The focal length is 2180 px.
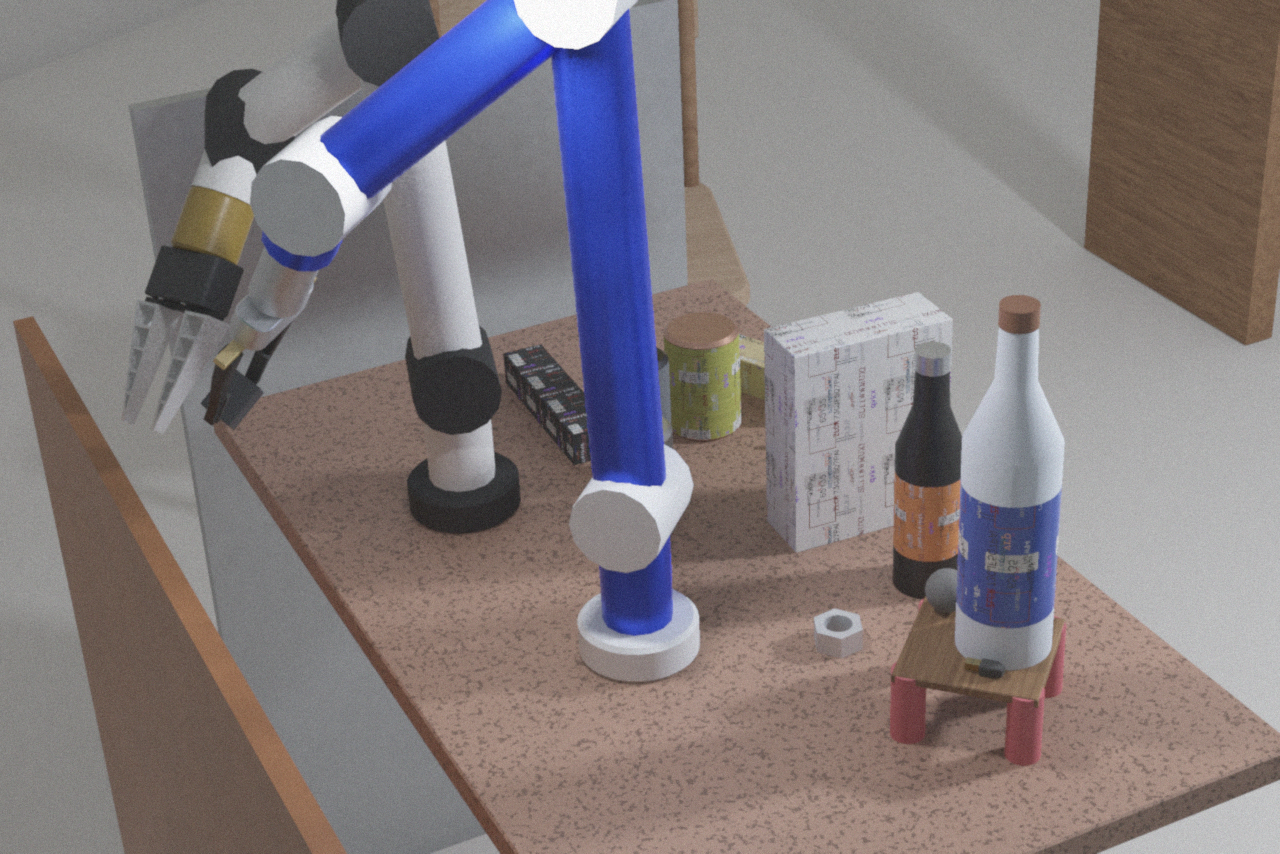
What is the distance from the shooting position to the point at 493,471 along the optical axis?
6.694ft

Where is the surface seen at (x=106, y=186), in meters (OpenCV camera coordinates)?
(-1.143, -0.515, 4.670)

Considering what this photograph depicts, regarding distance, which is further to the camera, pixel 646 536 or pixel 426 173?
pixel 426 173

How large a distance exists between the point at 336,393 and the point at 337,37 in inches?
21.06

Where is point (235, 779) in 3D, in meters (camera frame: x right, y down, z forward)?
(-0.302, 0.264, 1.630)

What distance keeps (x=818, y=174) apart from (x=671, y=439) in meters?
2.681

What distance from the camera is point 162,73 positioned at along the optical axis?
525.3 cm

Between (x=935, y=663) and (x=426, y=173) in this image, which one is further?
(x=426, y=173)

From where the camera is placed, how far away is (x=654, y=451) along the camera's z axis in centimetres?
173.7

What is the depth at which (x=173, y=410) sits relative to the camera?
76.90 inches

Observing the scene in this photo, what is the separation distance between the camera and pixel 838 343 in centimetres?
189.1

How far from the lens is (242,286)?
2.300 metres

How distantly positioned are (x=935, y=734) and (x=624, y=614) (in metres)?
0.273

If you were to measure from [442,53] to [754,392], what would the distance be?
73.6 cm

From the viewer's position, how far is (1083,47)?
5.139m

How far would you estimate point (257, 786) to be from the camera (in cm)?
155.1

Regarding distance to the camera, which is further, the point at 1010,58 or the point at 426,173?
the point at 1010,58
